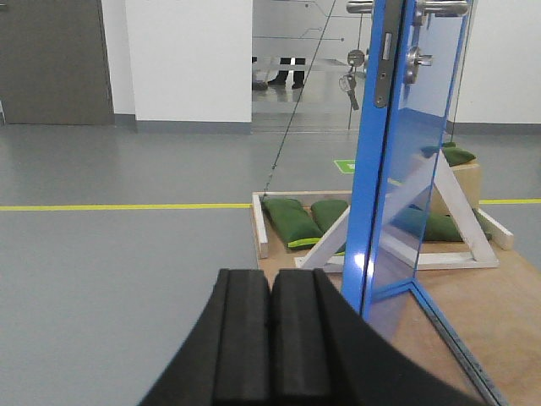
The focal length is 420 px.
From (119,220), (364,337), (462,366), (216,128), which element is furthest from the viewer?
(216,128)

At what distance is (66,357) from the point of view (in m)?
1.303

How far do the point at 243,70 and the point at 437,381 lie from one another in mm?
3561

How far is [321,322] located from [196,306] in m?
1.516

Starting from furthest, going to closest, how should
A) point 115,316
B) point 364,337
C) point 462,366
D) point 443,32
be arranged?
point 115,316 → point 462,366 → point 443,32 → point 364,337

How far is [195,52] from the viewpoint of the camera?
3.401 metres

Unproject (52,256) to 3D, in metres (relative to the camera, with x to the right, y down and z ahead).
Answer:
(-0.935, 0.292, 1.823)

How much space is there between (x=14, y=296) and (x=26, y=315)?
13.9 centimetres

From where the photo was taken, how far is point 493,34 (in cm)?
348.2

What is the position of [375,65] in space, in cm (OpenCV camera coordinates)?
(17.6, -20.5, 69.4)

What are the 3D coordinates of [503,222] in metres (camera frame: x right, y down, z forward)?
(1.241, 0.178, 2.229)

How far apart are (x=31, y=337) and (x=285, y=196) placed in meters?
1.320

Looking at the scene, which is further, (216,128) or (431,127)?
(216,128)

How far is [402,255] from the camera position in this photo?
1164 millimetres

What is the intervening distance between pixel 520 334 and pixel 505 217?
3.373 feet

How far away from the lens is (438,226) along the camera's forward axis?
195.8 centimetres

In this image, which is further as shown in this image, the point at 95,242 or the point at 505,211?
the point at 505,211

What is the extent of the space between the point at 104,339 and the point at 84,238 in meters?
0.731

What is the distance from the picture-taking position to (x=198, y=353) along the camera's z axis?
90 mm

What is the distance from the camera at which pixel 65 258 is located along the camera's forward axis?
181.1 centimetres

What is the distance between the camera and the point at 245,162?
2979 millimetres

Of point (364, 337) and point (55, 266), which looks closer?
point (364, 337)

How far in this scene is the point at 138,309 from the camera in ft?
4.972
